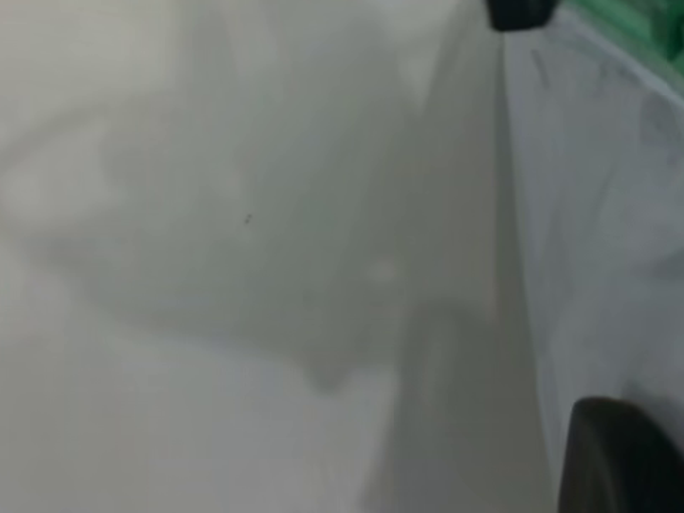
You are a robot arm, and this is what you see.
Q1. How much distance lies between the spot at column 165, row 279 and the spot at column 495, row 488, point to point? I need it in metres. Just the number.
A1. 0.119

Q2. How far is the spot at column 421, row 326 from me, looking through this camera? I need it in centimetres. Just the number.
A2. 27.4

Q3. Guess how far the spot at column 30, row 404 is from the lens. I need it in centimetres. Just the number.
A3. 25.8

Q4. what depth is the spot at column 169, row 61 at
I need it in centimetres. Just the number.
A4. 31.3

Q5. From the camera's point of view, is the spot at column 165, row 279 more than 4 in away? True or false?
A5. True.

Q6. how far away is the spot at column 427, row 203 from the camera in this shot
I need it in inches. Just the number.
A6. 11.5

